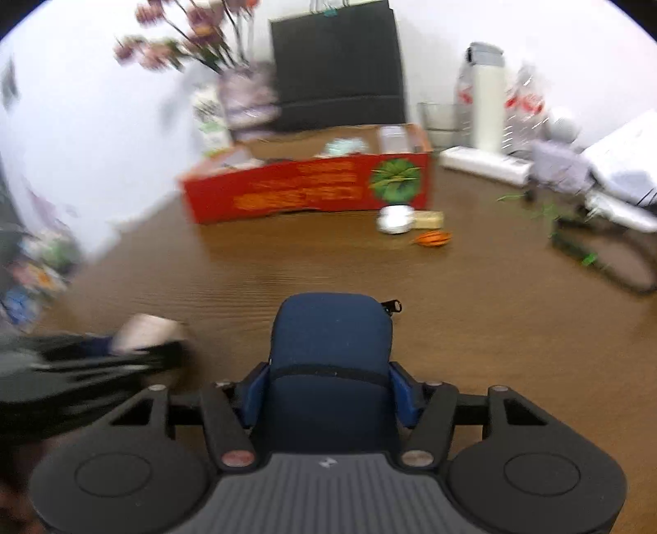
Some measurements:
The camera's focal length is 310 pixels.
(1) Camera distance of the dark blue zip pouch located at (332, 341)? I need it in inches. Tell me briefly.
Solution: Roughly 5.0in from the viewpoint.
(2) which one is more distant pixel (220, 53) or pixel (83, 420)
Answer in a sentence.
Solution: That would be pixel (220, 53).
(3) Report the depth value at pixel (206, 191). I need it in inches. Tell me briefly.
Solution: Estimated at 14.1in.
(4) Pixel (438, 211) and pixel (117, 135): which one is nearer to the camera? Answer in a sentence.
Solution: It's pixel (438, 211).
